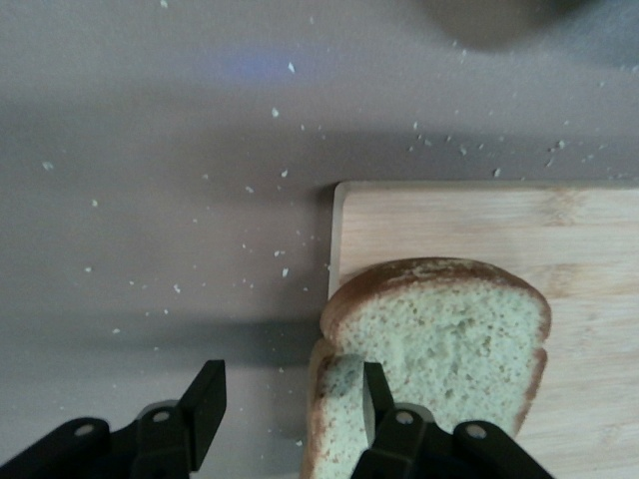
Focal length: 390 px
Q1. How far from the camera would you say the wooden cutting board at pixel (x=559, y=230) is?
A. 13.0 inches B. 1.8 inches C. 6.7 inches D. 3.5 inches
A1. C

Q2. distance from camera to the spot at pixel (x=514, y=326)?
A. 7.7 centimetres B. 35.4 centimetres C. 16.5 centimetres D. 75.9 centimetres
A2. C

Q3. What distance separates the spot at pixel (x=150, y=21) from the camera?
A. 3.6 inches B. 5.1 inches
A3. B

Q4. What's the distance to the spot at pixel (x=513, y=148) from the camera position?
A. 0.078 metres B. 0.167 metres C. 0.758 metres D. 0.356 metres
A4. B

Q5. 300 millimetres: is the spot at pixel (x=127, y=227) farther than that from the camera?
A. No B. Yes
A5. A

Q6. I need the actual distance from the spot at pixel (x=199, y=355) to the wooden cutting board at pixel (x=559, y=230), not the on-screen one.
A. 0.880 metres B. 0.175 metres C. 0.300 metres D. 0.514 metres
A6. B

